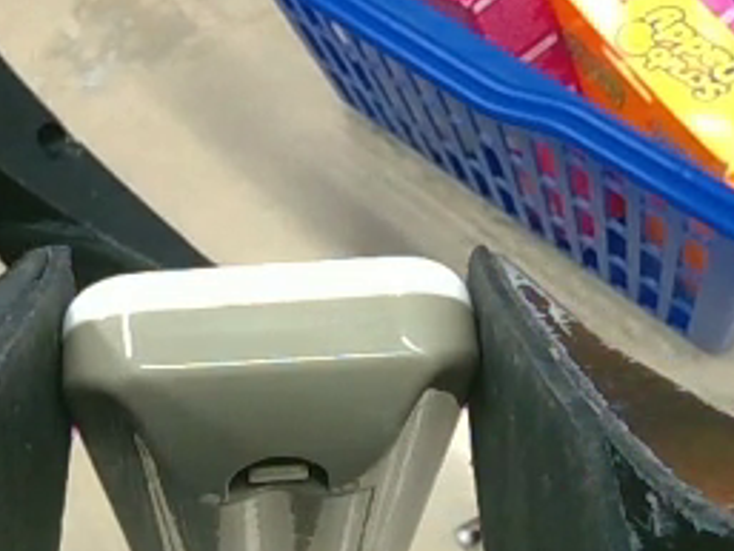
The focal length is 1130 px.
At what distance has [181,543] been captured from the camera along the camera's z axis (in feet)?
0.511

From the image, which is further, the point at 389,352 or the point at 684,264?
the point at 684,264

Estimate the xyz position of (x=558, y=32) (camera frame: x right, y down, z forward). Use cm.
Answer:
(7.4, -9.4, 43.4)

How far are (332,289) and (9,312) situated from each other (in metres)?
0.035

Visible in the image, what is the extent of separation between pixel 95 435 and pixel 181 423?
0.013m

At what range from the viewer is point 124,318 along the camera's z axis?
0.124m

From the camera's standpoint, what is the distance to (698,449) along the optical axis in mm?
87

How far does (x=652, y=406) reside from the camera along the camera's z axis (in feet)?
0.315

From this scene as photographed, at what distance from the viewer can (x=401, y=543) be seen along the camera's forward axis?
170mm

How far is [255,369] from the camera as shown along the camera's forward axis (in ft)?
0.405

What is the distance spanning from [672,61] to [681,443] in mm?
340

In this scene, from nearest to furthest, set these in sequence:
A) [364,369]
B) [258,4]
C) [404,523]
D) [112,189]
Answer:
[364,369] < [404,523] < [112,189] < [258,4]

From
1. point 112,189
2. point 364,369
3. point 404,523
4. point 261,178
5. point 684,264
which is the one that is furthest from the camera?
point 261,178

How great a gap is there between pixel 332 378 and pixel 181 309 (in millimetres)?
18

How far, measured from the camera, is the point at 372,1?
1.172 ft

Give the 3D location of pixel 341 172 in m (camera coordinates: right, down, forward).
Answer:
(-0.014, -0.053, 0.572)

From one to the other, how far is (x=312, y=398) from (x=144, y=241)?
0.103 m

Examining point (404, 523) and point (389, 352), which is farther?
point (404, 523)

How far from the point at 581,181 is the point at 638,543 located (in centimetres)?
34.3

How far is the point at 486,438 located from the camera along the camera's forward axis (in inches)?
5.45

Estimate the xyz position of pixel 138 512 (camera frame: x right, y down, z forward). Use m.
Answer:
(-0.030, 0.031, 0.151)

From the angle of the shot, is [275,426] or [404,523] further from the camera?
[404,523]

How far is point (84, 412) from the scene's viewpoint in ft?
0.424
